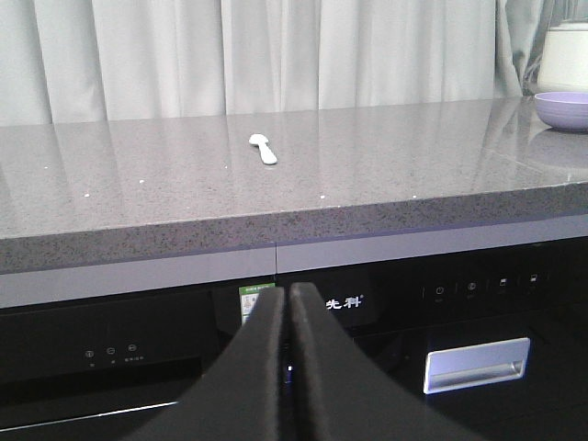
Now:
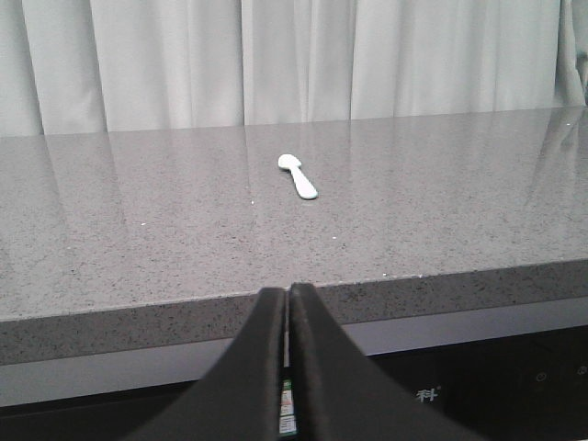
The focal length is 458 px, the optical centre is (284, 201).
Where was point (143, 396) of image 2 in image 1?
[144, 296]
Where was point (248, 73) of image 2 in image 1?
[228, 70]
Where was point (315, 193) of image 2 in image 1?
[275, 160]
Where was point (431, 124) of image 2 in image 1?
[384, 112]
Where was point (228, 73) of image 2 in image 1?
[211, 70]
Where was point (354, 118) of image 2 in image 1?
[321, 108]
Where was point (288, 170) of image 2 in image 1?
[257, 146]
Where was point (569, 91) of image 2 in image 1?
[507, 84]
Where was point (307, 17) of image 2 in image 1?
[278, 22]
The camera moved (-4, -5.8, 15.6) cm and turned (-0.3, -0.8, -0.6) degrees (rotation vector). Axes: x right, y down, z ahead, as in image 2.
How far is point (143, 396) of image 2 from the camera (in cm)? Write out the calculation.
Match in image 1: (144, 296)
Lens distortion: small
Without the rotation = (144, 296) rotated by (0.3, 0.8, 0.6) degrees = (150, 292)
Disparity in y = 292 - 396 = -104 px
Pixels from centre = 292 - 201 = 91 px
Depth = (focal length × move down - pixels from centre × move ahead) / disparity = (458 × (-5.8) - 91 × 15.6) / (-104) = (-2656.4 - 1419.6) / (-104) = -4076 / (-104) = 39.2 cm
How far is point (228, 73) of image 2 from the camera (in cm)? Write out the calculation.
Match in image 1: (211, 70)
Lens distortion: small
Without the rotation = (211, 70) rotated by (0.3, 0.8, 0.6) degrees = (219, 67)
Disparity in x = 219 - 228 = -9 px, too small to triangulate
Estimated depth ≈ 92.8 cm
